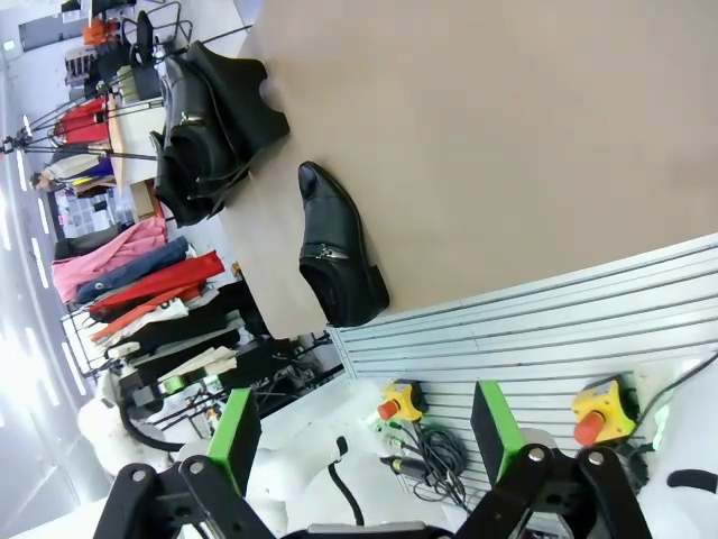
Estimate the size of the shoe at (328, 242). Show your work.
Real span ≈ 27.4 cm
Opposite edges: (300, 165), (360, 325)
Span in the image = sqrt((360 - 300)^2 + (325 - 165)^2) = 171 px
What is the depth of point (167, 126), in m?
0.697
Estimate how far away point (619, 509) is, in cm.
7.4
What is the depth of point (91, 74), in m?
3.915
